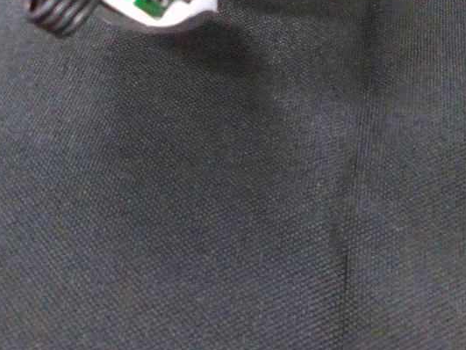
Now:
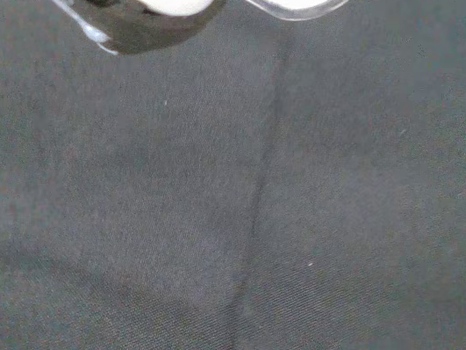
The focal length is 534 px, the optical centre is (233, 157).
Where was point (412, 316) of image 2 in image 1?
out of view
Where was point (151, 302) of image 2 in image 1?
[186, 194]
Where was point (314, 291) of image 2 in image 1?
out of view
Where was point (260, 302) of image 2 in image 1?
[387, 189]
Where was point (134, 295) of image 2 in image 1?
[155, 183]
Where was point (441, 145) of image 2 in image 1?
out of view
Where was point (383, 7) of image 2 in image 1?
out of view
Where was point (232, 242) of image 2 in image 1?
[324, 94]
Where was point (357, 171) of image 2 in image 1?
out of view
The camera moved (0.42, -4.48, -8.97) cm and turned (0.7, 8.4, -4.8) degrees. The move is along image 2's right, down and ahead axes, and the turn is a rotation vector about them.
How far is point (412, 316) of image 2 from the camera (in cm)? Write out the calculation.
Same point in image 1: out of view, so can't triangulate
Depth ≈ 21.0 cm
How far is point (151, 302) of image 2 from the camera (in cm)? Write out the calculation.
Same point in image 1: (186, 194)
Lens distortion: small
Without the rotation = (186, 194) rotated by (-0.7, -8.4, 4.8) degrees = (102, 194)
Parallax in y = 194 − 302 = -108 px
Pixels from centre = 194 − 157 = 37 px
Depth = (focal length × move down − pixels from centre × move ahead) / parallax = (534 × (-4.48) − 37 × (-8.97)) / (-108) = (-2392.32 − (-331.89)) / (-108) = -2060.43 / (-108) = 19.1 cm
